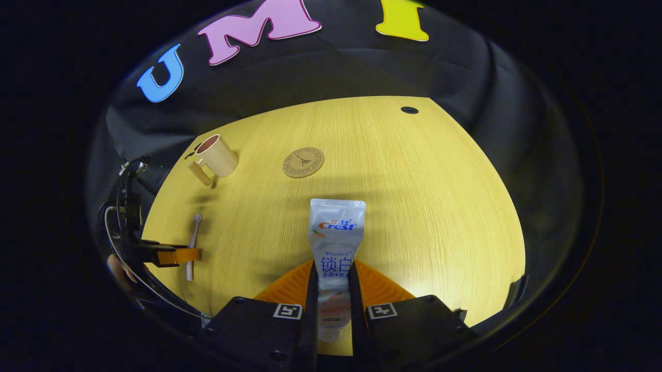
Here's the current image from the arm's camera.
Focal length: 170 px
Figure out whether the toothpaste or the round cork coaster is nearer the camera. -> toothpaste
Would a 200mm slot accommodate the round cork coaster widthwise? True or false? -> True.
